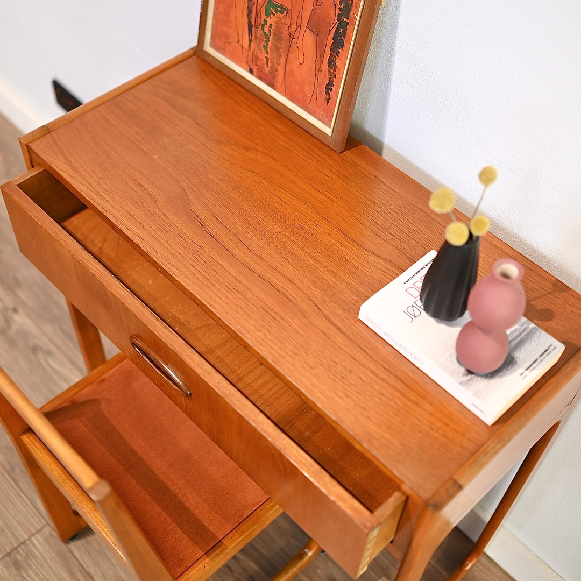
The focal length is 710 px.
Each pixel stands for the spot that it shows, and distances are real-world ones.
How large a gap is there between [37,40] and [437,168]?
4.18ft

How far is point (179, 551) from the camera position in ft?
3.46

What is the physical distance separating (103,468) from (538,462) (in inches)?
28.4

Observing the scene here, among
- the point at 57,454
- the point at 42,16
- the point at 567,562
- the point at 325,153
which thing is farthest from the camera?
the point at 42,16

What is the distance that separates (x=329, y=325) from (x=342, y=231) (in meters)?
0.16

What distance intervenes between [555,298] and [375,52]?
17.3 inches

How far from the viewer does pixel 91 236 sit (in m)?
1.14

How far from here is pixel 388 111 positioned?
43.3 inches

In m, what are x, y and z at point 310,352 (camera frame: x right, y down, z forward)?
(0.02, 0.08, 0.89)

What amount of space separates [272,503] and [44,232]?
1.74 feet

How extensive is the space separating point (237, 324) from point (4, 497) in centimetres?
90

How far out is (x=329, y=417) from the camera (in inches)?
33.0

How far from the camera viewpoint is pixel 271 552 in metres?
1.47

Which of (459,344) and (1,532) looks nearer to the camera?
(459,344)

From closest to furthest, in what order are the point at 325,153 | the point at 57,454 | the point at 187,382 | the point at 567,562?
the point at 57,454
the point at 187,382
the point at 325,153
the point at 567,562

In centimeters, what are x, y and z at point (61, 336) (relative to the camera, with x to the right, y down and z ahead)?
(-56, 11, 176)

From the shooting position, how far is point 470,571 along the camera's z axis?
58.1 inches

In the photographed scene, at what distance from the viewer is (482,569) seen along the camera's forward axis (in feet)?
4.85

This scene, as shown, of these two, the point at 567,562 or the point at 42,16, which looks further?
the point at 42,16

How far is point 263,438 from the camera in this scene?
2.75 feet

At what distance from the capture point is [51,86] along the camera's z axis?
1968 millimetres

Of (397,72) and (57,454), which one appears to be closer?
(57,454)

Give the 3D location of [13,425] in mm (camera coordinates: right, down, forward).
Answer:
(-411, 200, 1060)
